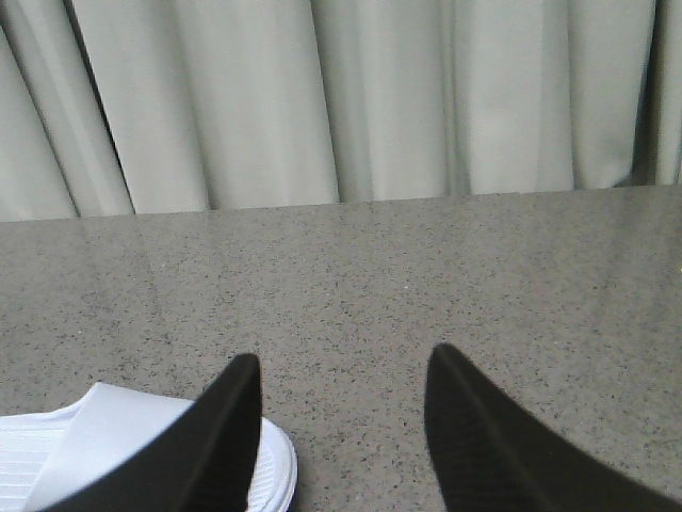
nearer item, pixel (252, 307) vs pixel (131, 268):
pixel (252, 307)
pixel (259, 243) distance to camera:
0.579 meters
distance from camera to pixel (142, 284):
0.521 meters
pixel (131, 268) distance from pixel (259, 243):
0.135 meters
